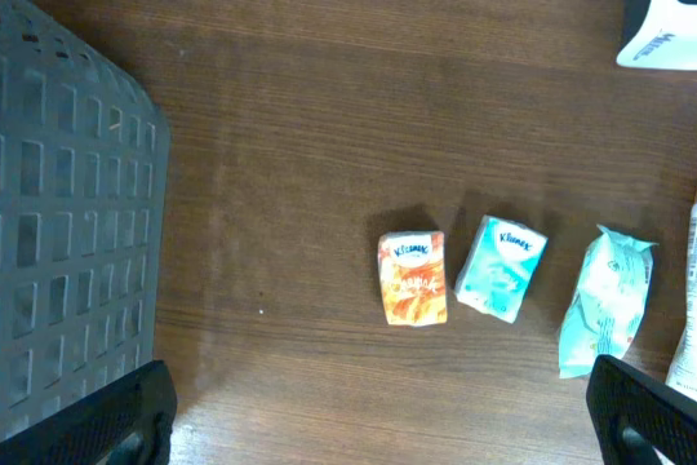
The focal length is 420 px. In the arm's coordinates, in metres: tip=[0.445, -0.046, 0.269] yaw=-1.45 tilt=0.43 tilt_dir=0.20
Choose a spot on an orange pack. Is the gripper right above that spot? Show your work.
Orange pack: pixel (411, 251)
Going straight down, the gripper lands at: (395, 267)
Offset right in the picture ≈ 0.012 m
Offset up in the picture ≈ 0.013 m
Picture right, in the arm's axes = (cos(yaw), sin(yaw)) = (cos(-1.45), sin(-1.45)) = (0.121, -0.993)
Picture up, in the arm's axes = (-sin(yaw), cos(yaw)) = (0.993, 0.121)
Move = offset right · picture right + offset up · picture up = 0.012 · (0.121, -0.993) + 0.013 · (0.993, 0.121) = (0.014, -0.010) m
Target = tip + move = (0.445, -0.046) + (0.014, -0.010) = (0.459, -0.056) m
Distance to move = √(0.014² + (-0.010)²) = 0.017 m
Lined up (within 0.02 m)? 0.017 < 0.02, so yes
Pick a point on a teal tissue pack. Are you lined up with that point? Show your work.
Teal tissue pack: pixel (507, 246)
Going straight down, the gripper lands at: (395, 267)
Offset right in the picture ≈ 0.090 m
Offset up in the picture ≈ 0.018 m
Picture right, in the arm's axes = (cos(yaw), sin(yaw)) = (cos(-1.45), sin(-1.45)) = (0.121, -0.993)
Picture up, in the arm's axes = (-sin(yaw), cos(yaw)) = (0.993, 0.121)
Move = offset right · picture right + offset up · picture up = 0.090 · (0.121, -0.993) + 0.018 · (0.993, 0.121) = (0.029, -0.087) m
Target = tip + move = (0.445, -0.046) + (0.029, -0.087) = (0.474, -0.133) m
Distance to move = √(0.029² + (-0.087)²) = 0.092 m
Lined up (within 0.02 m)? 0.092 ≥ 0.02, so no
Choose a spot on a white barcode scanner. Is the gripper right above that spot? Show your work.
White barcode scanner: pixel (686, 34)
Going straight down, the gripper lands at: (395, 267)
Offset right in the picture ≈ 0.210 m
Offset up in the picture ≈ 0.175 m
Picture right, in the arm's axes = (cos(yaw), sin(yaw)) = (cos(-1.45), sin(-1.45)) = (0.121, -0.993)
Picture up, in the arm's axes = (-sin(yaw), cos(yaw)) = (0.993, 0.121)
Move = offset right · picture right + offset up · picture up = 0.210 · (0.121, -0.993) + 0.175 · (0.993, 0.121) = (0.199, -0.187) m
Target = tip + move = (0.445, -0.046) + (0.199, -0.187) = (0.644, -0.233) m
Distance to move = √(0.199² + (-0.187)²) = 0.273 m
Lined up (within 0.02 m)? 0.273 ≥ 0.02, so no
